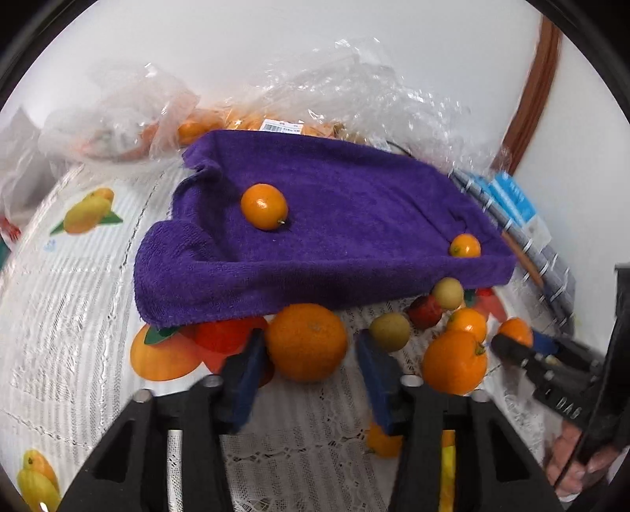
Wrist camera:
Weighing the spot at (379, 341) against the spot at (468, 151) for camera distance, the nearer is the spot at (379, 341).
The range from the camera to the spot at (315, 234) is 7.4 inches.
The range from the camera to the spot at (364, 245) is 7.7 inches.
Of the spot at (324, 140) and the spot at (276, 332), the one in front from the camera's view is the spot at (276, 332).
The Euclidean distance from the spot at (276, 332) to the spot at (324, 140) measures 9.8 inches.
Relative to the camera, the spot at (281, 142) sits at a depth of 9.8 inches.
The real-world distance between the spot at (468, 151) and the spot at (281, 142) is approximately 19.1 inches.
